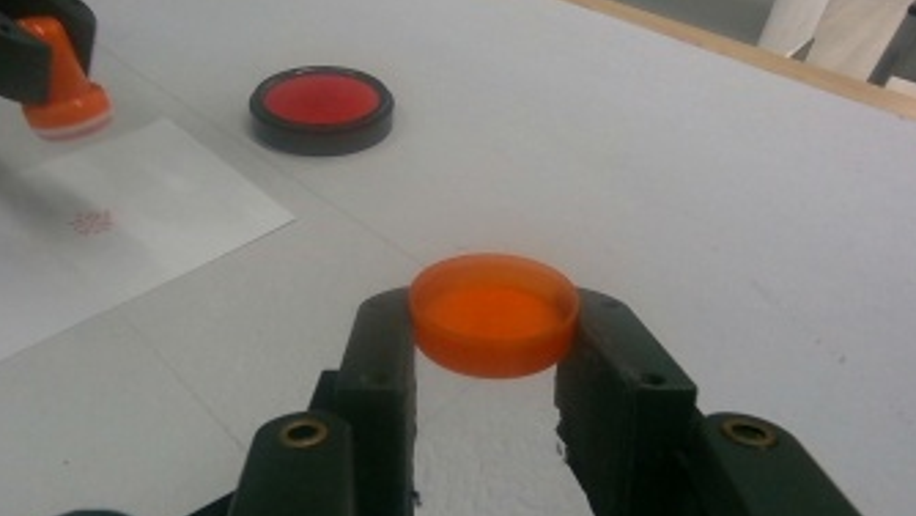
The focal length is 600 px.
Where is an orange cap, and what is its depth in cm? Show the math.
Pixel: (75, 113)
Edge pixels: (63, 32), (70, 139)
Apparent size = √((70 − 63)² + (139 − 32)²) = 107 px
Real size ≈ 3.3 cm
Distance = focal length × real size / apparent size = 600 × 3.3 / 107 = 18.5 cm
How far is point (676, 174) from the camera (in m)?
0.280
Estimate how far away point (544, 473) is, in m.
0.165
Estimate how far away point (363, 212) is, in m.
0.244
